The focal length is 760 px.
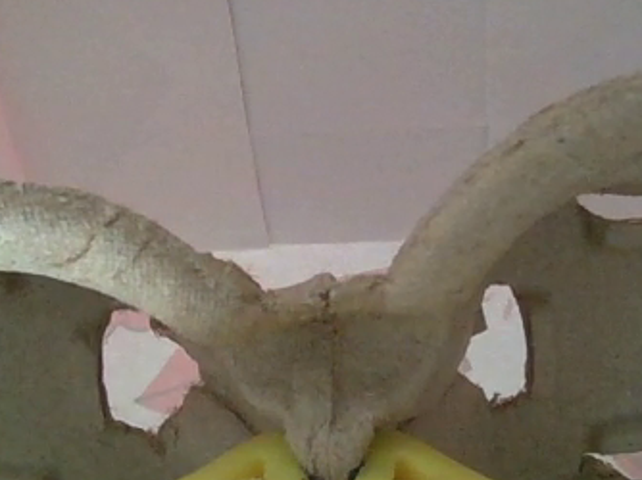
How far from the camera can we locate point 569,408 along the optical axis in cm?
11.0

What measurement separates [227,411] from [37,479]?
39 mm

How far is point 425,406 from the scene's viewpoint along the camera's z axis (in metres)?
0.092

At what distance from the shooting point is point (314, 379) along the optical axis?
0.086m

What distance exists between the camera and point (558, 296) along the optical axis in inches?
4.04

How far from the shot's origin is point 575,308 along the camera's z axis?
0.341 ft

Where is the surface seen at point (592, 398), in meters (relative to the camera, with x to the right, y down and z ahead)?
(0.039, 0.023, 0.110)

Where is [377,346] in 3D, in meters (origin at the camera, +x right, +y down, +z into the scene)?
(0.006, 0.012, 0.086)

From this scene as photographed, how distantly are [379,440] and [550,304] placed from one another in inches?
1.28

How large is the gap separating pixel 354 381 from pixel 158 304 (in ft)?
0.077

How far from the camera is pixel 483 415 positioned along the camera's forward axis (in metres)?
0.107

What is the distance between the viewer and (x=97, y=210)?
81mm

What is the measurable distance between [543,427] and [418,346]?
35 millimetres

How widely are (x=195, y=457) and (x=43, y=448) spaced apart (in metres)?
0.026

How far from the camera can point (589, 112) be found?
7.8cm

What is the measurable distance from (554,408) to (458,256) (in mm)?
41

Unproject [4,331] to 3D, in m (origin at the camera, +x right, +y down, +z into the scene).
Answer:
(-0.044, 0.013, 0.106)

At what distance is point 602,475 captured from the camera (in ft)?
0.381
